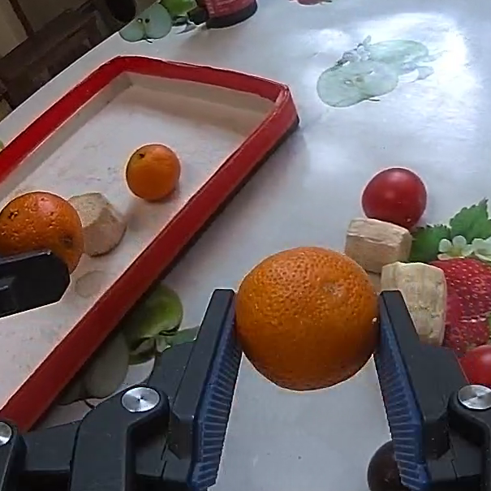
Operator: relative to the camera, is the red tomato at (396, 193) farther or closer than the red-rimmed tray at (225, 120)?
A: farther
B: closer
Robot: B: closer
Operator: Quick one: in the image, is the small orange fruit at (306, 307) down or up from the red tomato at (396, 193)?
A: up
B: down
Robot: B: down
Operator: quick one: does the red-rimmed tray at (225, 120) move right or left to get to the small orange fruit at (306, 307)?
A: left
B: right
Robot: B: right
Operator: What depth direction, closer to the camera or farther from it, takes the red-rimmed tray at (225, 120) to the small orange fruit at (306, 307)?
A: farther
B: closer
Robot: B: closer
Operator: Is the small orange fruit at (306, 307) narrow enough to fit between gripper fingers that open to 6 cm?
A: Yes
B: No
Robot: A: Yes
